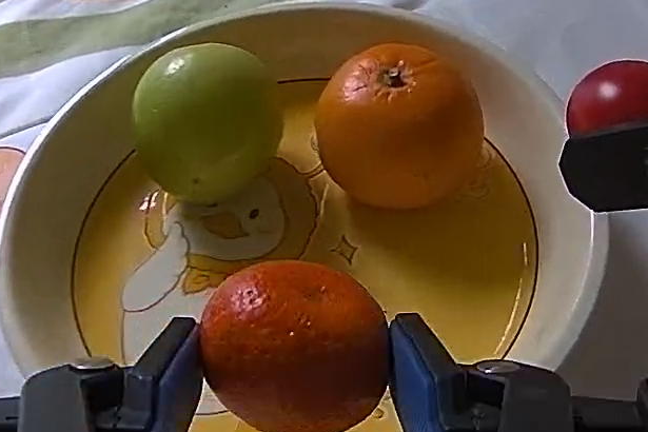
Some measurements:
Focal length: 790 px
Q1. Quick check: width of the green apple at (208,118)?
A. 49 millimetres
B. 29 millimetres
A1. A

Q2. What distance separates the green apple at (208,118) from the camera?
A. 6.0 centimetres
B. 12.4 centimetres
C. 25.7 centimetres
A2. C

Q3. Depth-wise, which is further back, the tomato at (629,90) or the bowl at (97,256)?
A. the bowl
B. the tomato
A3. A

